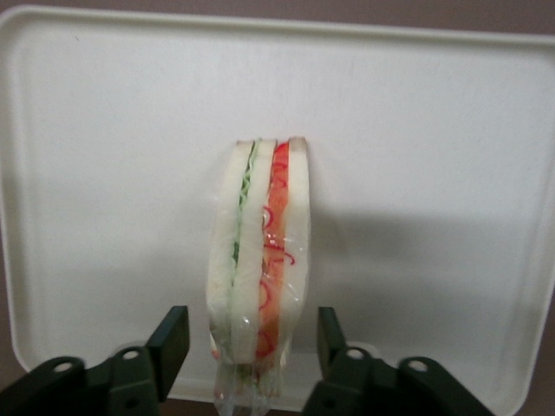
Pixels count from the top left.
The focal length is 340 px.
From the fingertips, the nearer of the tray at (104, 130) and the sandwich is the sandwich.
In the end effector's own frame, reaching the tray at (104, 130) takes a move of 10.7 cm to the left, 9.6 cm up and 8.2 cm forward.
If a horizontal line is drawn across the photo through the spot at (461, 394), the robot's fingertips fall above it.
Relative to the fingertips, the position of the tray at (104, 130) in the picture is higher.
